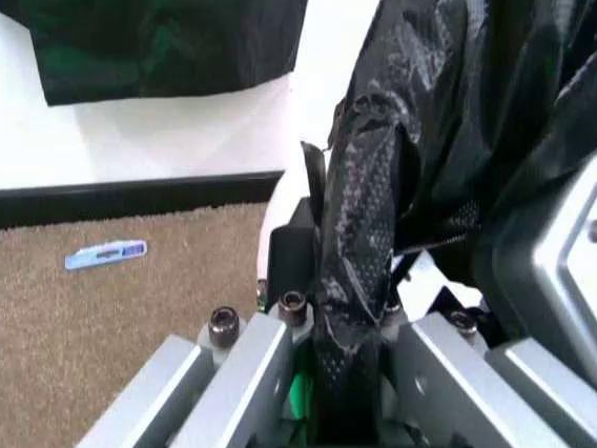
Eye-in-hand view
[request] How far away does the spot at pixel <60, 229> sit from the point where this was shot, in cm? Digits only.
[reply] 48
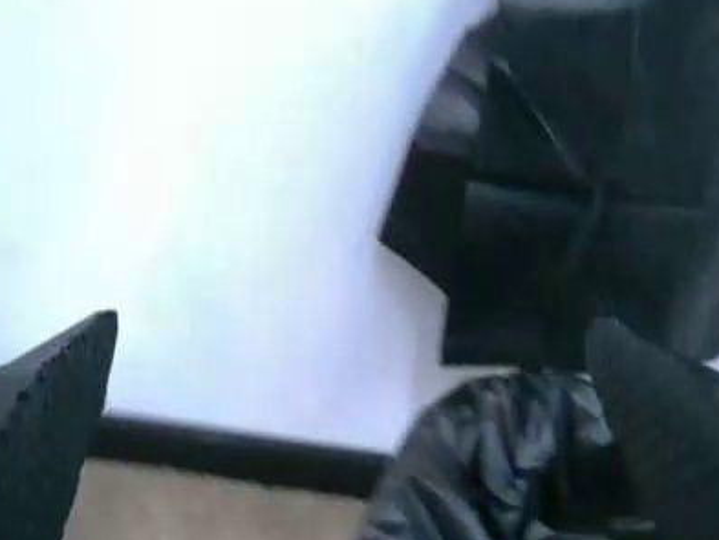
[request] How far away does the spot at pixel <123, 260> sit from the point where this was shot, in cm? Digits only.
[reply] 43
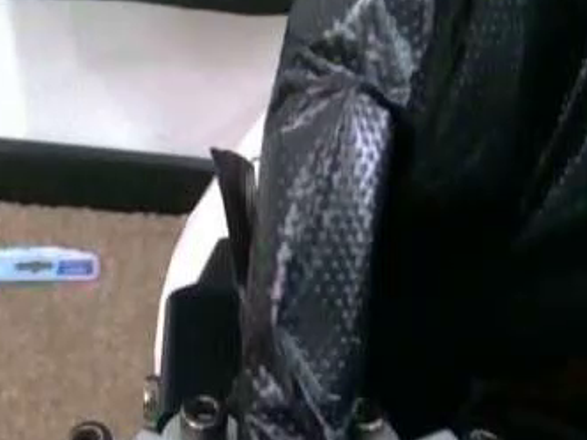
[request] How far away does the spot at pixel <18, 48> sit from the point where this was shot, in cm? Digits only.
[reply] 40
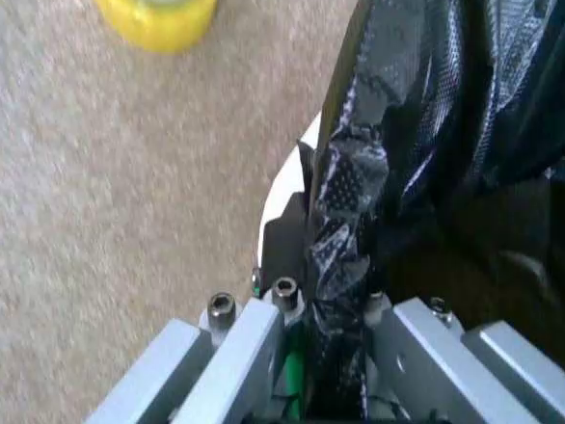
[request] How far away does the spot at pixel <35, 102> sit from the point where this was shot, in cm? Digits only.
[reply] 26
